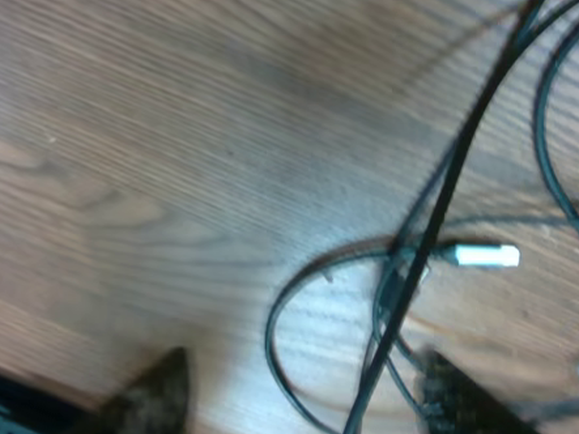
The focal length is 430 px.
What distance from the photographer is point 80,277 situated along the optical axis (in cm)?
26.1

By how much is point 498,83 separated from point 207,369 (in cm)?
23.1

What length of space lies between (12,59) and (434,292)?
23.1cm

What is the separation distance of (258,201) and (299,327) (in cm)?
8.0

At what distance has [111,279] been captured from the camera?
25.5 centimetres

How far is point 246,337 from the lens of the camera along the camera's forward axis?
0.833ft

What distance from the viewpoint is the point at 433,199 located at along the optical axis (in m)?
0.187

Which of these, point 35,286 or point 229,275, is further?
point 35,286

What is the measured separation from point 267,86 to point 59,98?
0.340 feet

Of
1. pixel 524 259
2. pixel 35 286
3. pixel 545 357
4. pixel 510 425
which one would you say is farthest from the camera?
pixel 35 286

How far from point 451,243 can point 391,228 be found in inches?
1.13

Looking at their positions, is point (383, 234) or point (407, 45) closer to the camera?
point (407, 45)

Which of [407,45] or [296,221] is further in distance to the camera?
[296,221]

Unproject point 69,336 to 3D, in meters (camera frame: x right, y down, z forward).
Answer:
(-0.147, 0.080, 0.289)

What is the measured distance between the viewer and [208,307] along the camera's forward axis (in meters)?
0.249

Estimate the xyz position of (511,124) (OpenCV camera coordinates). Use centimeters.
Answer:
(8.9, -3.7, 16.5)

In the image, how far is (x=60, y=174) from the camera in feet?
0.748

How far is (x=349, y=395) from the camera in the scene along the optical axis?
257mm

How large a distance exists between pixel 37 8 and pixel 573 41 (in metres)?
0.217

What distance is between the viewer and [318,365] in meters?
0.251

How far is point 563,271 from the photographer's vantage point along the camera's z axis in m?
0.188

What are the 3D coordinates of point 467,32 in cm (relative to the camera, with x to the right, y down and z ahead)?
(6.6, -6.9, 15.4)

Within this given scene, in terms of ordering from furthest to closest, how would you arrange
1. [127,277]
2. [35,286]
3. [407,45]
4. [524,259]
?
[35,286] > [127,277] > [524,259] > [407,45]
